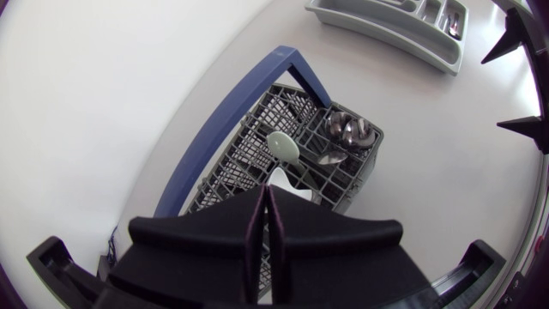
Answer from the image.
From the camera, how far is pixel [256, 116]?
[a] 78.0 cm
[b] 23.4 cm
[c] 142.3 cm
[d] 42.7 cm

[b] 23.4 cm

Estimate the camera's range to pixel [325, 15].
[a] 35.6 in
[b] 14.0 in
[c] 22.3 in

[b] 14.0 in

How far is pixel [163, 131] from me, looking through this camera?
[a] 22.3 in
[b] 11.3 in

[a] 22.3 in

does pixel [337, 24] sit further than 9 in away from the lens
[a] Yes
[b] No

[a] Yes

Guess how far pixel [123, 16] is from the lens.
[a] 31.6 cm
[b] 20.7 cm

[a] 31.6 cm

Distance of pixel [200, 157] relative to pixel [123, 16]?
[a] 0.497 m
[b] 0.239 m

[a] 0.497 m

